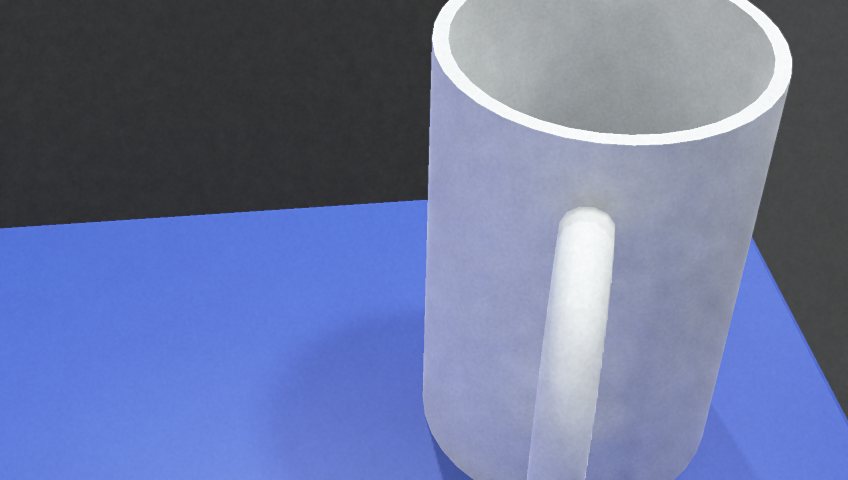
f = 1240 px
How much further from the camera does the point at column 278, row 73 appear to be than the point at column 513, row 106? ~10.9 inches
Which one is less deep in the scene, the point at column 772, row 233 or the point at column 477, row 112? the point at column 477, row 112
Find the depth of the point at column 603, row 277. ~7.9 inches
Compare the depth of the point at column 6, row 447 and the point at column 815, row 33. Which is farther? the point at column 815, row 33
